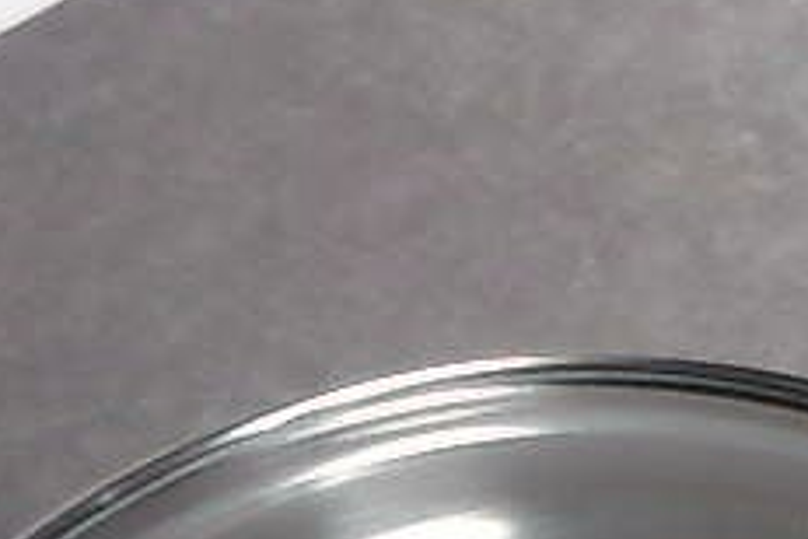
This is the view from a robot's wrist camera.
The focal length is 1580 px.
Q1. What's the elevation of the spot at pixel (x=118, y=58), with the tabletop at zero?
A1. Measured up from the tabletop, the spot at pixel (x=118, y=58) is at 0.0cm.

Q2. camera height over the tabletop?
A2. The camera is 28.2cm above the tabletop.

